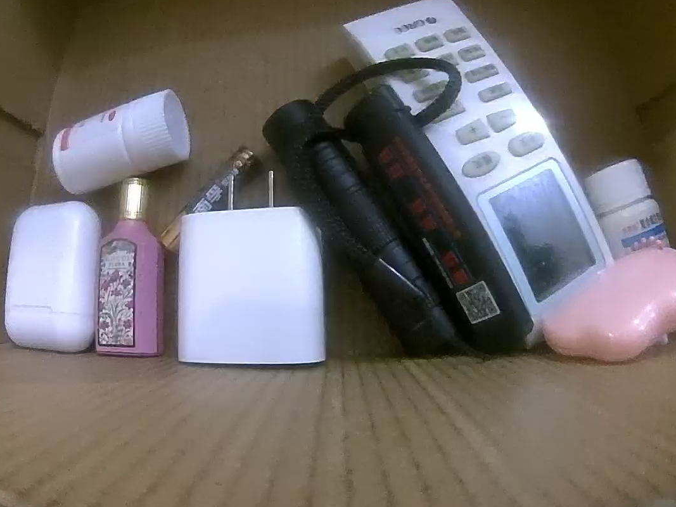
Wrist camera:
If I tell a helper to swap the white charger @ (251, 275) with the remote, in which direction would they carry the remote across the image, right or left?

left

Suppose the image is rotated 180 degrees. Which of the white charger or the remote would end up nearer the top edge?

the white charger

If the white case @ (51, 293) were nudged toward the picture's centre line, which way would it travel, right or left?

right

If a pointer landed on the remote when it was meant for the white charger, which direction would correct it, left or right?

left

Someone directly in front of the camera, looking back at it, wants to face the white case @ (51, 293). Should they turn left or right?

right

